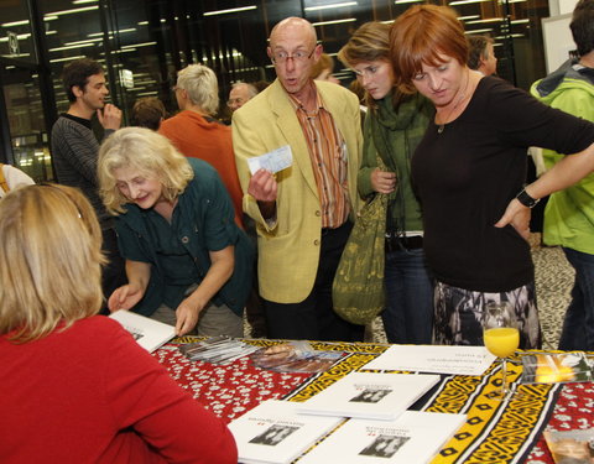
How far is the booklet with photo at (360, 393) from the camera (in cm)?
159.3
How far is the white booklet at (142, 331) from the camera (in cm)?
234.8
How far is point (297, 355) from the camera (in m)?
1.971
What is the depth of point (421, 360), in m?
1.806
